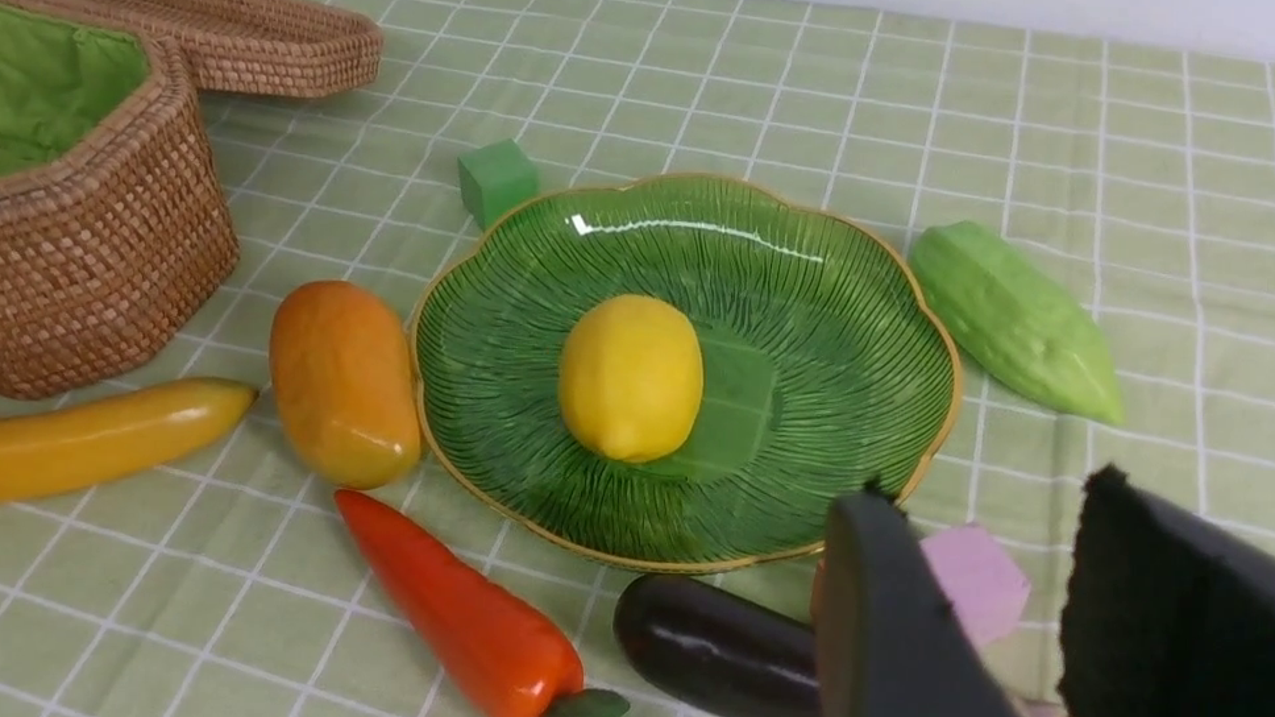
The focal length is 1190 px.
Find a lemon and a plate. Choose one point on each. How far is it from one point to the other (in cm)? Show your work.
Lemon: pixel (634, 351), depth ≈ 52.9 cm
Plate: pixel (827, 417), depth ≈ 57.0 cm
Difference across the image ≈ 10.2 cm
Depth difference = 57.0 − 52.9 = 4.1 cm
Straight-line distance = √(difference across the image² + depth difference²) = √(10.2² + 4.1²) = 11.0 cm
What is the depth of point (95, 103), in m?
0.670
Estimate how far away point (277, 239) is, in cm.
69.5
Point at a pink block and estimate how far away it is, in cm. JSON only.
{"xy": [985, 584], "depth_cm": 46.3}
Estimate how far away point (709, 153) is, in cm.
73.0
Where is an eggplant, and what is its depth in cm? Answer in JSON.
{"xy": [710, 647], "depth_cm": 44.7}
